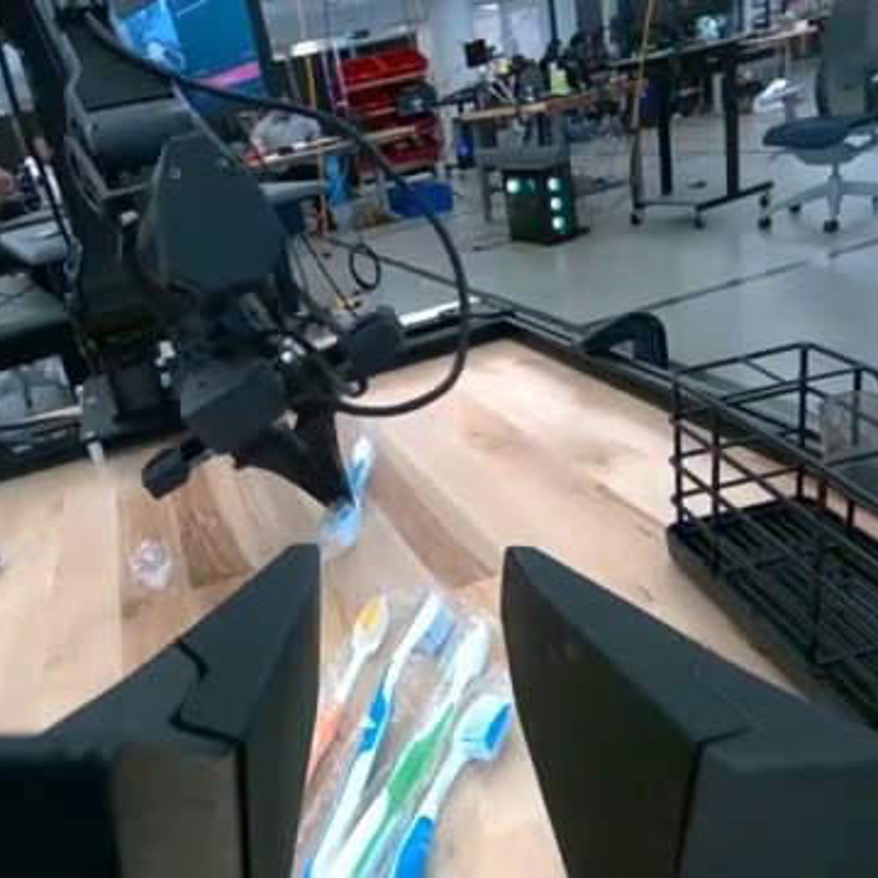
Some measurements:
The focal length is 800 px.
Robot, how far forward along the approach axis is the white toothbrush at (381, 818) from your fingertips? About 13.1 cm.
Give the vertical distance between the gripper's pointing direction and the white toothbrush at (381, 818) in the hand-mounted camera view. 18.0 cm down.
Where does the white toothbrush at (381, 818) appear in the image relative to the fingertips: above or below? Below.
